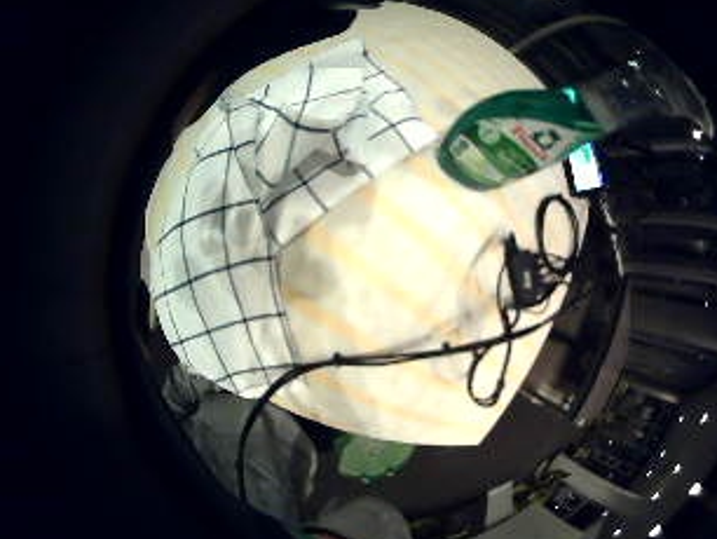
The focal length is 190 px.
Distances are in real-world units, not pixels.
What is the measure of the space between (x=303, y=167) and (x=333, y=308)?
144 millimetres

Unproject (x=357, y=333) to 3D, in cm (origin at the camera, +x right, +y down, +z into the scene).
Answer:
(-0.4, 6.8, 20.1)

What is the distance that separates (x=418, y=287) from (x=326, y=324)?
0.106 meters

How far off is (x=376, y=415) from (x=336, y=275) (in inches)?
7.32

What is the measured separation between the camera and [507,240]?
0.186m

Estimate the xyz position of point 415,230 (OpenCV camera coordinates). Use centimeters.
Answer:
(5.9, -4.1, 19.5)

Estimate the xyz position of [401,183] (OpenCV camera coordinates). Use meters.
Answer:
(0.041, -0.092, 0.190)

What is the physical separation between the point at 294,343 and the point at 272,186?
0.158 metres

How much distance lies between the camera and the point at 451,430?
0.211 m

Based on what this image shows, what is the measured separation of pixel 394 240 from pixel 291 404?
23.7 centimetres

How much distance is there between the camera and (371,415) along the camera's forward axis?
20.6 centimetres

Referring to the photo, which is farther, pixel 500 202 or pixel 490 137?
pixel 500 202

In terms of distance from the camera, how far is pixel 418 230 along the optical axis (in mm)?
195

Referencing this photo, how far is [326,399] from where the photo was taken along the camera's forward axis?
0.203 metres

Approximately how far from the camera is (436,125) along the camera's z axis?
0.597 feet

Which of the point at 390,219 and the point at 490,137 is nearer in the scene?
the point at 490,137

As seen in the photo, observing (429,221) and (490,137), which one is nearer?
(490,137)

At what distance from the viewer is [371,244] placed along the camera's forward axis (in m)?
0.195

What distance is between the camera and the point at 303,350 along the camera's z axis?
200 mm

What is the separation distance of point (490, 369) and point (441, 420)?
11.1cm

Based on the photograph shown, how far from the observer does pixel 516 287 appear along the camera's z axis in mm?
186
